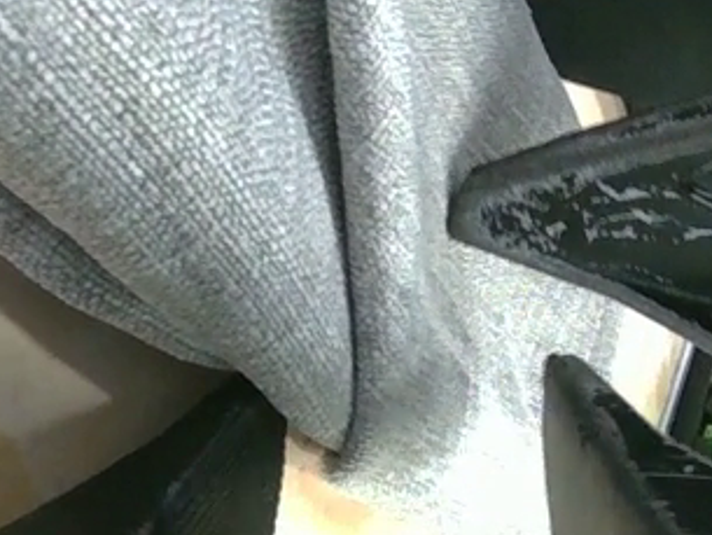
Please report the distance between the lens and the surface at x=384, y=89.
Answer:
11.4 cm
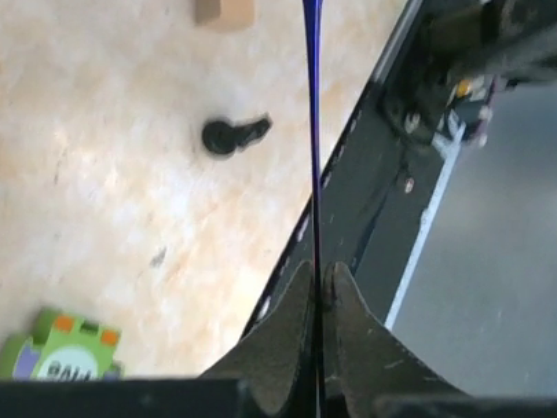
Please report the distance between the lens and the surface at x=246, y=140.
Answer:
36.3 cm
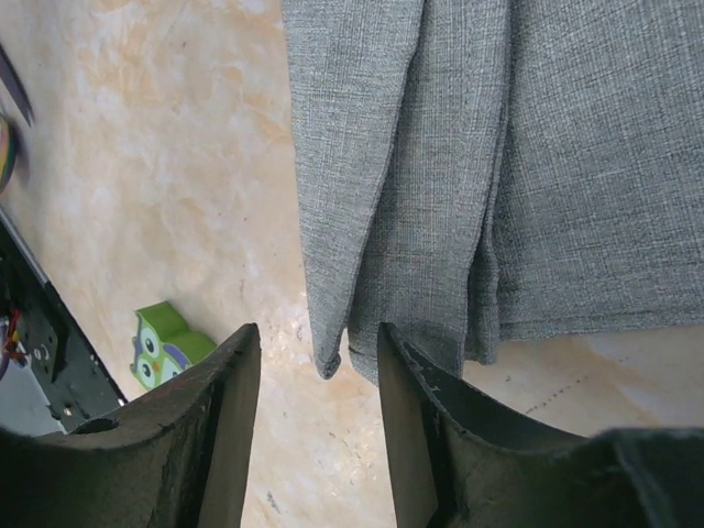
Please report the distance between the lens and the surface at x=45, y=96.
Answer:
30.9 cm
